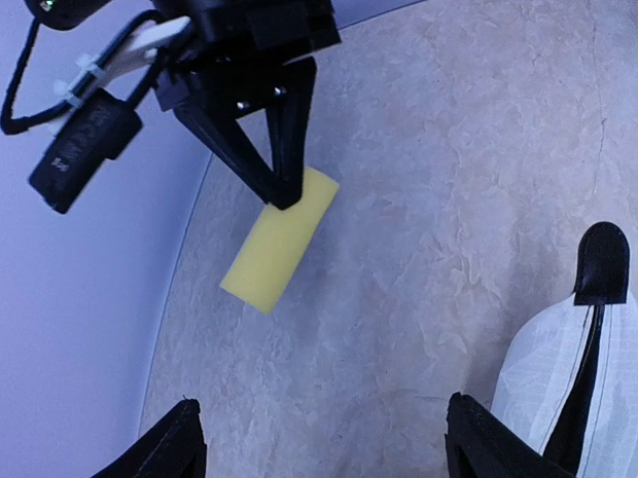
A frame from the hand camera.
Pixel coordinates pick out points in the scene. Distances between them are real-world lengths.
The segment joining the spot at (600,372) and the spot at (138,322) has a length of 25.8 inches.
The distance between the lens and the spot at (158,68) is 5.2 inches.
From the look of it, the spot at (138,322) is 23.1 inches from the camera.
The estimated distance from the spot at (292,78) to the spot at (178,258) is 21.5 inches.
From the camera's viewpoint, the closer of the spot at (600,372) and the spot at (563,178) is the spot at (600,372).
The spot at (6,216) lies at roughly 16.2 inches from the camera.
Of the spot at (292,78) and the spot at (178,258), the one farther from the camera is the spot at (178,258).
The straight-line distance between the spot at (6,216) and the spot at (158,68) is 19.6 inches.
